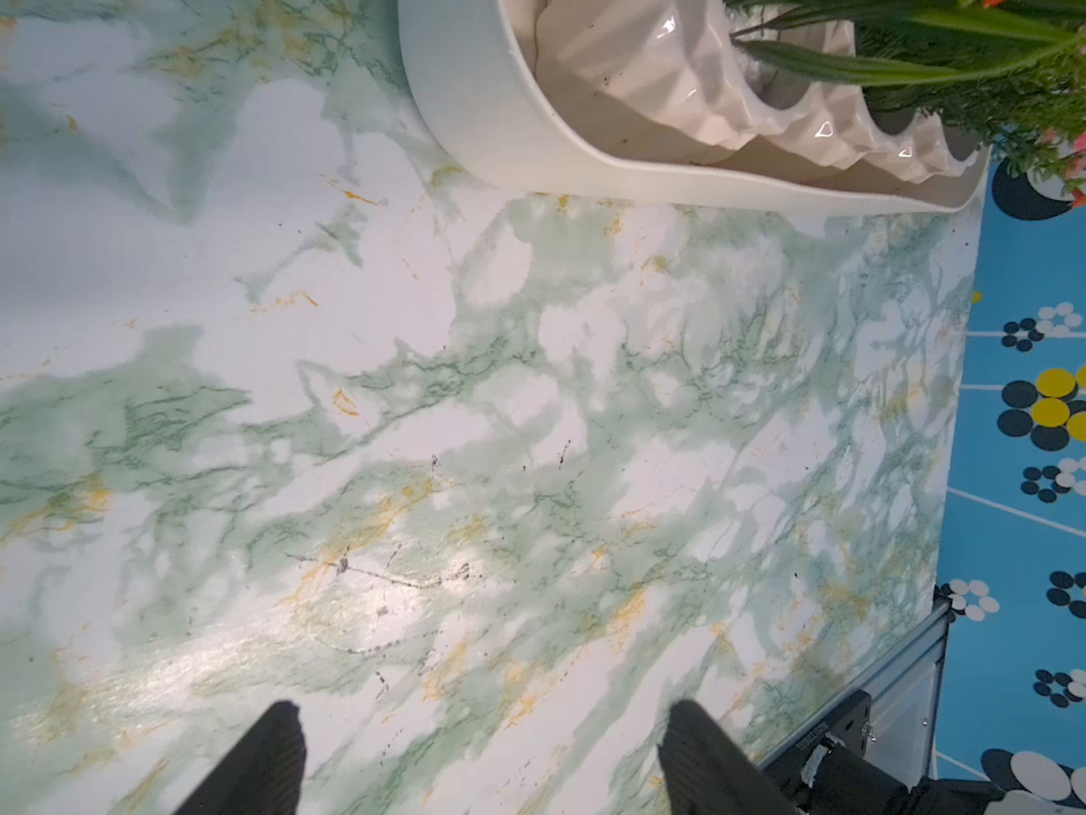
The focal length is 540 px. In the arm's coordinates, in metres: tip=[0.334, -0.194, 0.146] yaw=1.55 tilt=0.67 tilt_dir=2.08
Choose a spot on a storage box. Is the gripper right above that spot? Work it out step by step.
Storage box: pixel (477, 137)
Spot straight below the gripper: (273, 524)
Offset right in the image ~ 0.064 m
Offset up in the image ~ 0.127 m
Image right, in the arm's axes = (cos(yaw), sin(yaw)) = (cos(1.55), sin(1.55)) = (0.021, 1.000)
Image up, in the arm's axes = (-sin(yaw), cos(yaw)) = (-1.000, 0.021)
Move = offset right * image right + offset up * image up = 0.064 * (0.021, 1.000) + 0.127 * (-1.000, 0.021) = (-0.126, 0.067) m
New position = tip + move = (0.334, -0.194) + (-0.126, 0.067) = (0.208, -0.127) m
Distance to move = sqrt((-0.126)**2 + 0.067**2) = 0.143 m
Lined up (within 0.02 m)? 0.143 >= 0.02, so no
